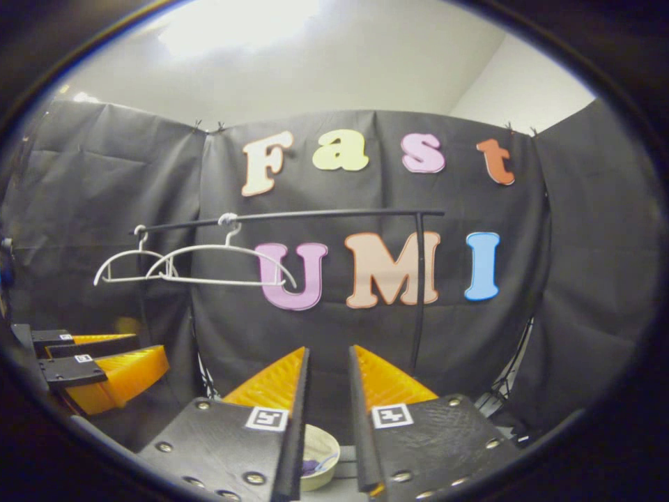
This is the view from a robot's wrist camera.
Operator: What is the depth value of the point at (345, 392)? Report lengths in cm.
Robot: 79.6 centimeters
Operator: Guess how far the point at (468, 367) is from the lens. Report lengths in cm.
Robot: 73.7 centimeters
Operator: I'd like the distance from the camera to the point at (303, 318). Report lengths in cm.
Robot: 86.2 centimeters
Operator: Between the point at (210, 231) and the point at (146, 182), which is at greater depth?
Robot: the point at (210, 231)
Operator: How long would a straight line from the point at (146, 182) to the point at (303, 318) be? Report lengths in cm.
Robot: 97.6 centimeters
